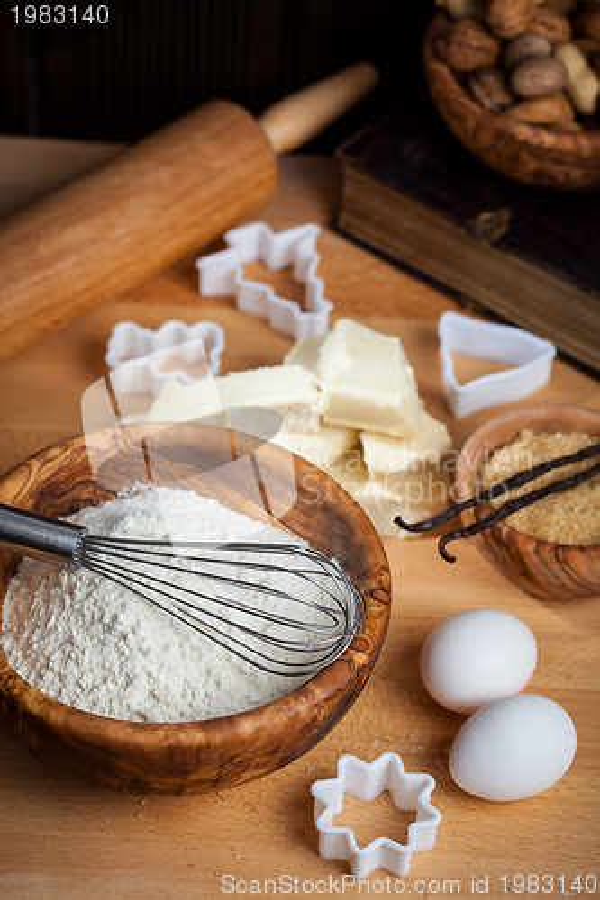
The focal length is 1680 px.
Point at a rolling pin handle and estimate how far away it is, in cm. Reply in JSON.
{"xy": [316, 107], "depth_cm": 101.6}
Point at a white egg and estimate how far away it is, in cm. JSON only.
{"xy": [514, 747], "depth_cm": 71.7}
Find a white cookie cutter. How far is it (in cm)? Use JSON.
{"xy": [274, 260], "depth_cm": 98.3}
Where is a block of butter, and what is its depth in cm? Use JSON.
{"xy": [244, 393], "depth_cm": 84.8}
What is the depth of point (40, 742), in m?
0.689
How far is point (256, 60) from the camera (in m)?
1.075
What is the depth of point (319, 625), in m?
0.737
